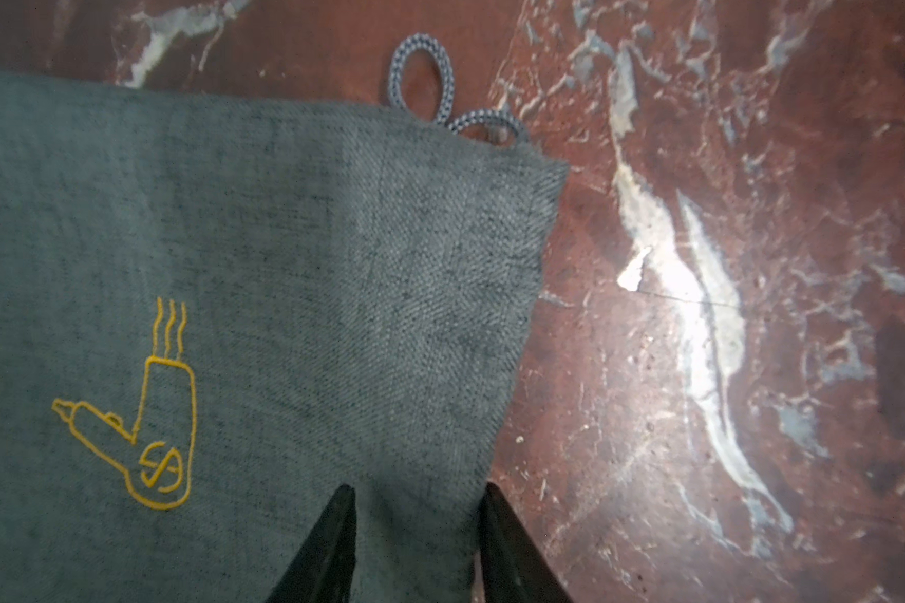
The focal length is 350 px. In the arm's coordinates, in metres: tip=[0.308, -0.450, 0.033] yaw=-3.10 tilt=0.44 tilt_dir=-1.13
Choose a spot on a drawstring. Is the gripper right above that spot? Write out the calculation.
Drawstring: at (418, 41)
Spot straight below the gripper: (425, 468)
Error right in the picture ≈ 0.000 m
Error up in the picture ≈ 0.120 m
Picture right, in the arm's axes = (cos(yaw), sin(yaw)) = (cos(-3.10), sin(-3.10)) = (-0.999, -0.042)
Picture up, in the arm's axes = (-sin(yaw), cos(yaw)) = (0.042, -0.999)
Move = error right · picture right + error up · picture up = 0.000 · (-0.999, -0.042) + 0.120 · (0.042, -0.999) = (0.005, -0.120) m
Target = tip + move = (0.308, -0.450) + (0.005, -0.120) = (0.313, -0.570) m
Distance to move = √(0.005² + (-0.120)²) = 0.120 m
Lined up (within 0.02 m)? 0.120 ≥ 0.02, so no
